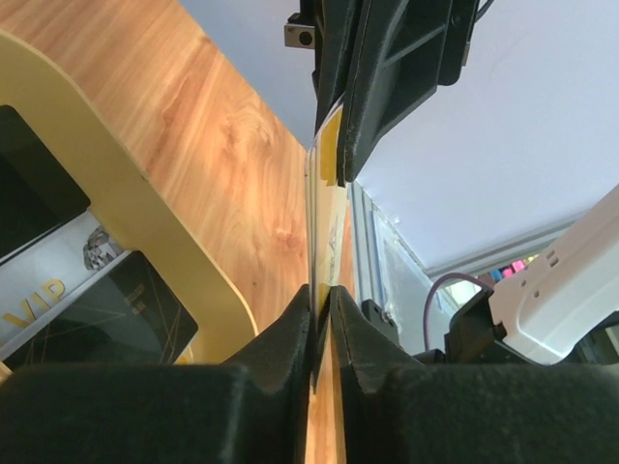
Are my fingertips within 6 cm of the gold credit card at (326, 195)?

Yep.

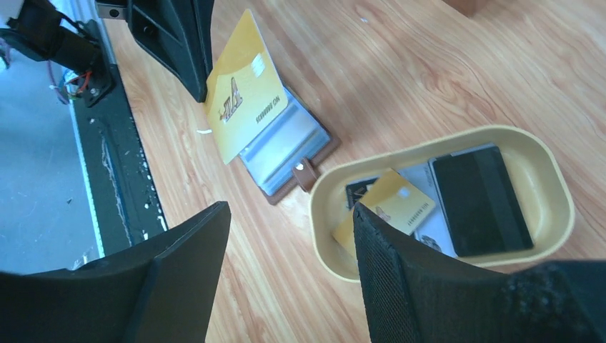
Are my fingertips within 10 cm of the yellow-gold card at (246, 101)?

Yep.

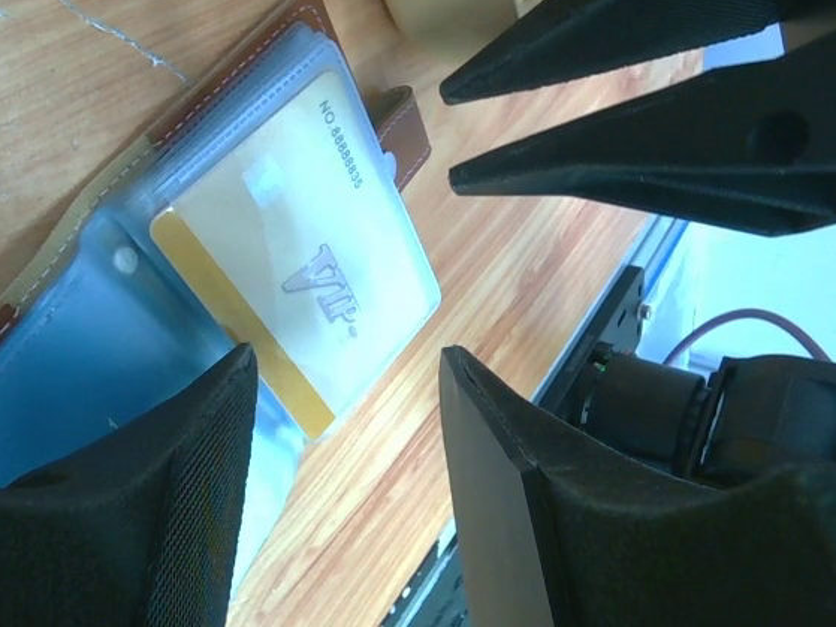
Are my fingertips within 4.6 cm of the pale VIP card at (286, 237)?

Yep.

